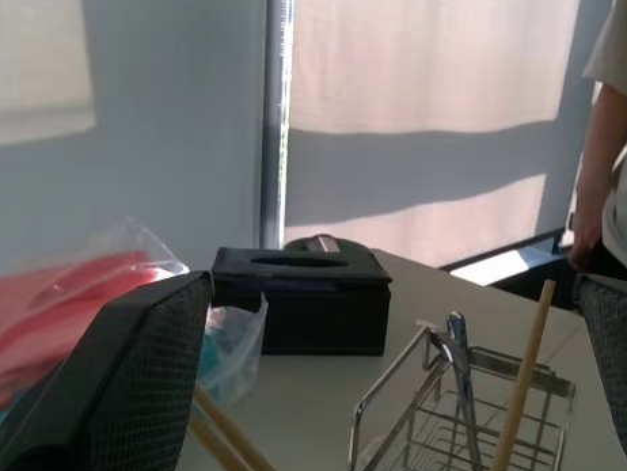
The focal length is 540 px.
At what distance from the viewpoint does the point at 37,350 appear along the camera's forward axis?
429 mm

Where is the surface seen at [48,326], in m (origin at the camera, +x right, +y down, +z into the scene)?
(-0.220, 0.076, 0.458)

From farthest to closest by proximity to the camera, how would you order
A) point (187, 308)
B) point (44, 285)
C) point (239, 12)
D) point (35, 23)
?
point (239, 12), point (35, 23), point (44, 285), point (187, 308)

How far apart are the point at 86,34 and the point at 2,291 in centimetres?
37.9

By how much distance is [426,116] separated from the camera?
127.9 cm

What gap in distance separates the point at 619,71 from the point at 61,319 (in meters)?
0.84

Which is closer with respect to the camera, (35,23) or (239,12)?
(35,23)

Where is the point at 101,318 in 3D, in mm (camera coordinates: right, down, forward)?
(-29, 12, 76)

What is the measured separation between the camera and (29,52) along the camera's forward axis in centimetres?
69.3

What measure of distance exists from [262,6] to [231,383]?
0.67 m

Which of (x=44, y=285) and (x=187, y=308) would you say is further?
(x=44, y=285)

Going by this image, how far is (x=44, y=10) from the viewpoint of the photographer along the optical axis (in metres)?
0.69

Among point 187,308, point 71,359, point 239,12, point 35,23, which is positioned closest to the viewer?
point 71,359

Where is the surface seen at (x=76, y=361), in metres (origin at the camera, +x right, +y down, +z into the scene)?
(-0.029, 0.016, 0.067)

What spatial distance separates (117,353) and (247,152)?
0.94 m

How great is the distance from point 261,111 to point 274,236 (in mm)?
245

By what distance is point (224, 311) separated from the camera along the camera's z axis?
1.657 ft

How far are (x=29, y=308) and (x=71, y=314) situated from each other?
0.04m

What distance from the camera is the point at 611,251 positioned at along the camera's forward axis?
844 millimetres

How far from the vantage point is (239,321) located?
49.2 centimetres

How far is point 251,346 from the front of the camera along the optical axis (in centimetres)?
46.6

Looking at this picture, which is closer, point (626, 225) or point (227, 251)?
point (227, 251)

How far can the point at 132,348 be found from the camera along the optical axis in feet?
0.23
